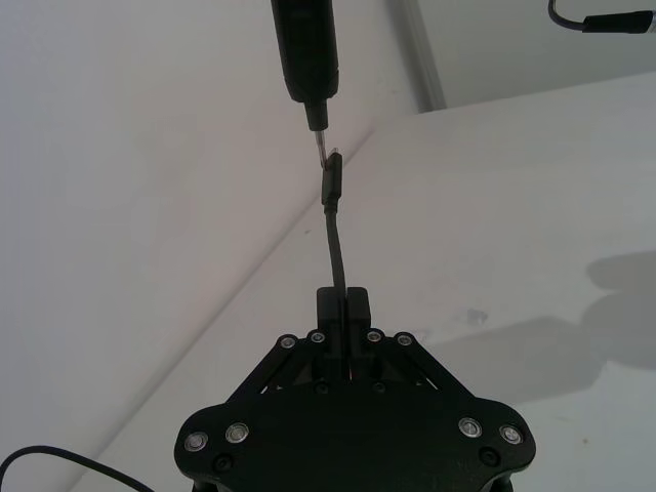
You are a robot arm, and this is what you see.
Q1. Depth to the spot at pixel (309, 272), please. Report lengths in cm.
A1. About 51.1 centimetres.

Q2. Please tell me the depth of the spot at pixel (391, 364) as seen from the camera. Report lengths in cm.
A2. About 14.5 centimetres.

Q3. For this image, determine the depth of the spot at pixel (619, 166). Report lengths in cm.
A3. About 49.0 centimetres.

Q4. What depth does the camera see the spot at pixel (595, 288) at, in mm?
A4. About 343 millimetres.

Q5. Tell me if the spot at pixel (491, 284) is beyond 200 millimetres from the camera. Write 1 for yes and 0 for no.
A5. 1

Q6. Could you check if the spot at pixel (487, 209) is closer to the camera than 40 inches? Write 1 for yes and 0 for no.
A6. 1

